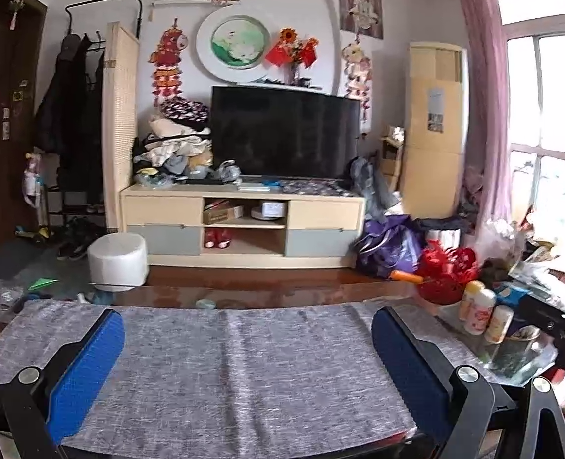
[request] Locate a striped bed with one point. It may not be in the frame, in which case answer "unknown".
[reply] unknown
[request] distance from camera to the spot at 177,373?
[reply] 463 millimeters
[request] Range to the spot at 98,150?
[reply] 1741 millimeters
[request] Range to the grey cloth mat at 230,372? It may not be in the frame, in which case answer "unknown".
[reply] 485 millimeters
